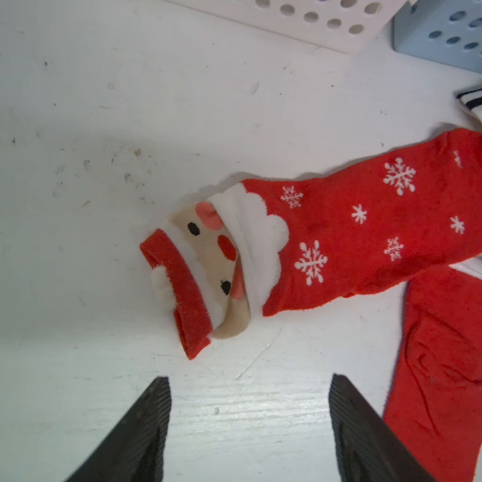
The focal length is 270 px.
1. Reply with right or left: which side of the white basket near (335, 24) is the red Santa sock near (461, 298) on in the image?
right
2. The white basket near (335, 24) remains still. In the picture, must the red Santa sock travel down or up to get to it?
up
